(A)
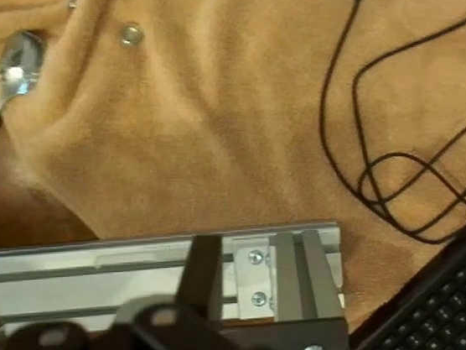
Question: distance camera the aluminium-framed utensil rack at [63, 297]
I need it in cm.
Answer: 60 cm

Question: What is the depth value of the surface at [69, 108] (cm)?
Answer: 60 cm

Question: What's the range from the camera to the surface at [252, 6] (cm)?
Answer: 58 cm

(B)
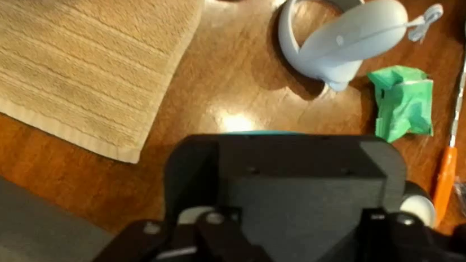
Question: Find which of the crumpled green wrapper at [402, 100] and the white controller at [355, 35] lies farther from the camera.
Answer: The crumpled green wrapper

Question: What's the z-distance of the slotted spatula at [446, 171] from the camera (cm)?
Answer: 46 cm

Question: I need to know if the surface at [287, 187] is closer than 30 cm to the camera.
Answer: Yes

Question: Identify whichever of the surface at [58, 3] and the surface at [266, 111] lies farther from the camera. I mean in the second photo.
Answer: The surface at [266, 111]

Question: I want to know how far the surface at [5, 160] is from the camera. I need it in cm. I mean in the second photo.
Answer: 35 cm

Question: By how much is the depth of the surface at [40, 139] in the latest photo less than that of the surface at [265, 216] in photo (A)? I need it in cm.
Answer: 26 cm

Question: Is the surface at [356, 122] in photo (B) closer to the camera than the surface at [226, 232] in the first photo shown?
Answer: Yes

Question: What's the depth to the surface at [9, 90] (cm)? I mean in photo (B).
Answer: 35 cm

